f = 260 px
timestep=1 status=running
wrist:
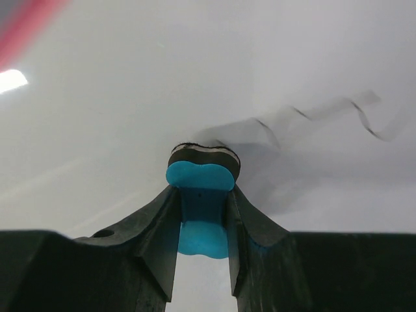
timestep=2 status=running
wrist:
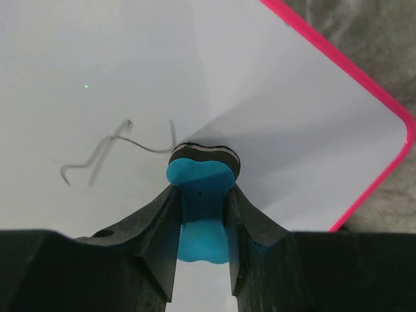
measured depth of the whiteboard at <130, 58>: 5.1 inches
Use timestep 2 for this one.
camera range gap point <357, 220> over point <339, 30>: 1.5 inches
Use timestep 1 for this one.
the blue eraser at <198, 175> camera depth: 4.8 inches
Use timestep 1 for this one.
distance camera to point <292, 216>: 6.7 inches
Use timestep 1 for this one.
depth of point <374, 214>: 6.1 inches
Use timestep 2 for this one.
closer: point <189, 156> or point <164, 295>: point <164, 295>
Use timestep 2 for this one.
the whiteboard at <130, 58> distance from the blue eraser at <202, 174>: 2.7 inches
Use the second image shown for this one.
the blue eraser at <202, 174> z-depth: 4.7 inches
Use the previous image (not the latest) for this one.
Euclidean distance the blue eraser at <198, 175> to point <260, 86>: 2.1 inches
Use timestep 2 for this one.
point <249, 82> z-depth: 5.4 inches
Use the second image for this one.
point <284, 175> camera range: 6.5 inches
